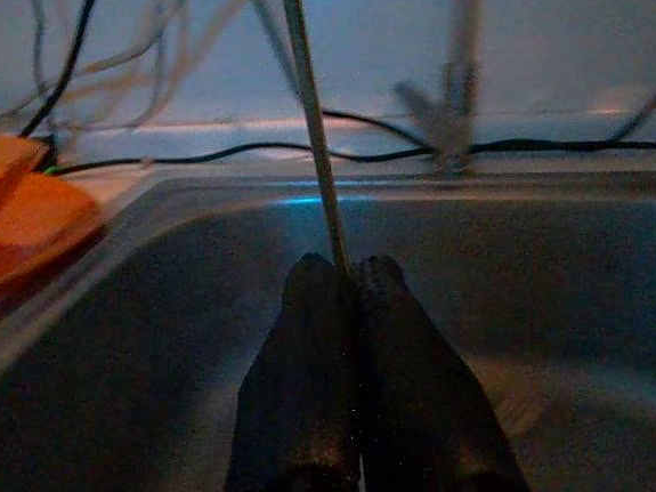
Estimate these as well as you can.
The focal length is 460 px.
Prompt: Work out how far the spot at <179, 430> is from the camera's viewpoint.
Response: 34.6 cm.

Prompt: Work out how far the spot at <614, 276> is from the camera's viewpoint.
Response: 36.9 cm.

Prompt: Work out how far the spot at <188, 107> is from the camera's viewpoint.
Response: 46.3 cm.

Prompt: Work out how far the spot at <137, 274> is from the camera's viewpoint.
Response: 31.0 cm.

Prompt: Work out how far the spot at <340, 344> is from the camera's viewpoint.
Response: 6.7 cm.

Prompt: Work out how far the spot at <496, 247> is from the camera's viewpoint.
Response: 37.9 cm.

